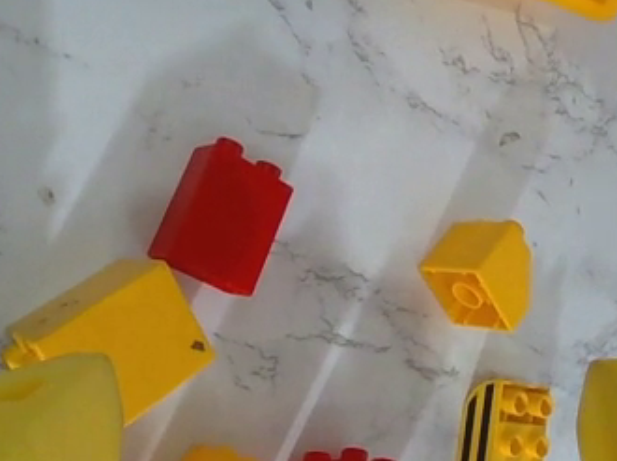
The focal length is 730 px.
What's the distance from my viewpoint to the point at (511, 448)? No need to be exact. approx. 29 cm
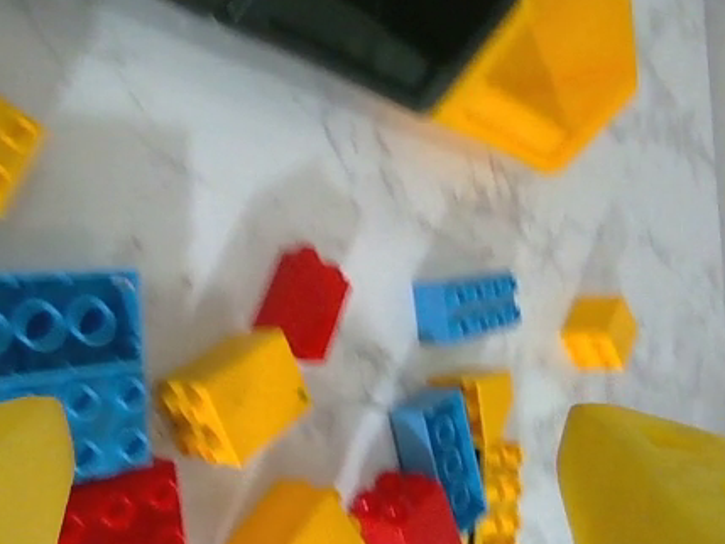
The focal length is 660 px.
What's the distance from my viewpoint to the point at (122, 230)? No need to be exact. approx. 23 cm
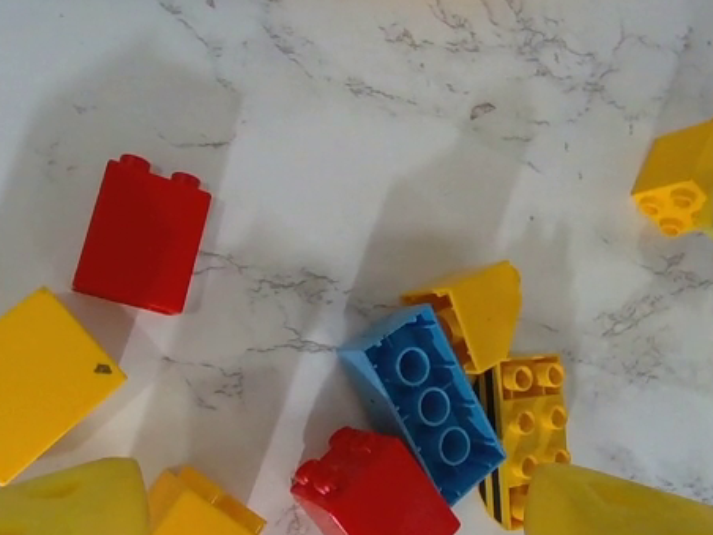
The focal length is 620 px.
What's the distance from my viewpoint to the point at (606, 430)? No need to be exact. approx. 28 cm
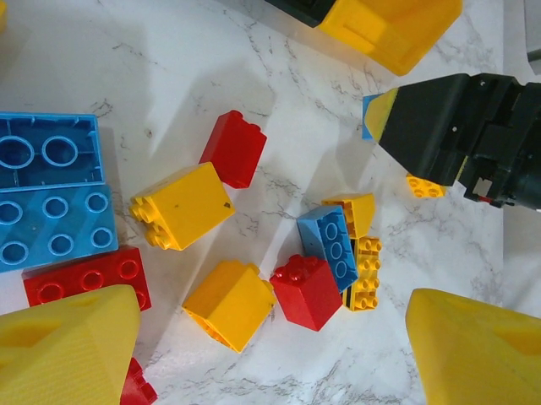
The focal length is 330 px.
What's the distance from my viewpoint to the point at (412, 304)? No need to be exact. approx. 9 cm
